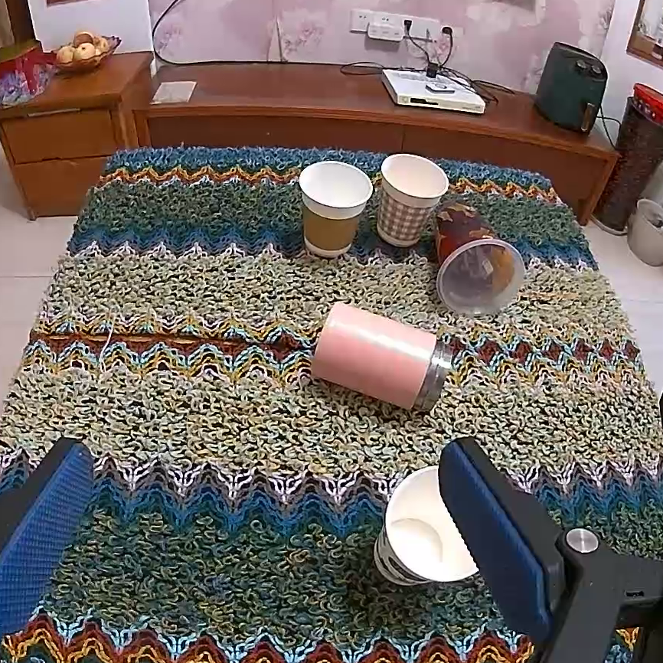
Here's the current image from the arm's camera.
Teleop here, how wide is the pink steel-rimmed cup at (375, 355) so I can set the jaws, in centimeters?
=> 6.2 cm
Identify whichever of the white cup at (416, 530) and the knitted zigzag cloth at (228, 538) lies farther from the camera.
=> The knitted zigzag cloth
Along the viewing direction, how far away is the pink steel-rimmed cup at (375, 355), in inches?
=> 13.8 in
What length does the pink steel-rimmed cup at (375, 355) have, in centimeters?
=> 10.4 cm
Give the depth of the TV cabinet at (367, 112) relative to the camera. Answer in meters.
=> 1.349 m
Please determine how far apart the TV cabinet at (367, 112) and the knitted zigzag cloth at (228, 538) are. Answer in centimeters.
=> 135.0 cm
